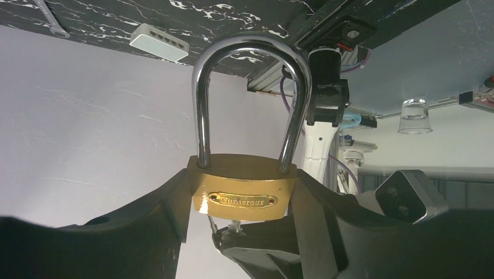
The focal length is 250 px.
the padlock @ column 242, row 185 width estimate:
5.1 cm
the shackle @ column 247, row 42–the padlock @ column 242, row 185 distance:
6.6 cm
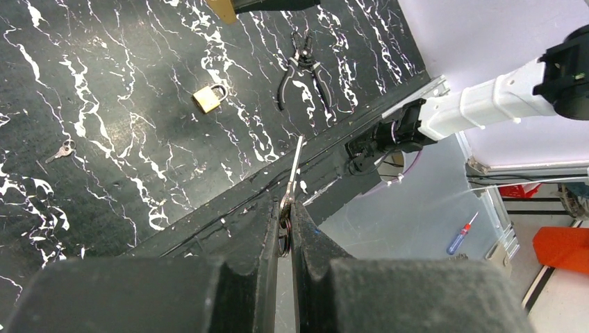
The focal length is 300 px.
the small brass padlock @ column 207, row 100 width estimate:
3.7 cm
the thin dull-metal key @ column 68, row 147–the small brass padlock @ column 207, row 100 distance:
20.8 cm
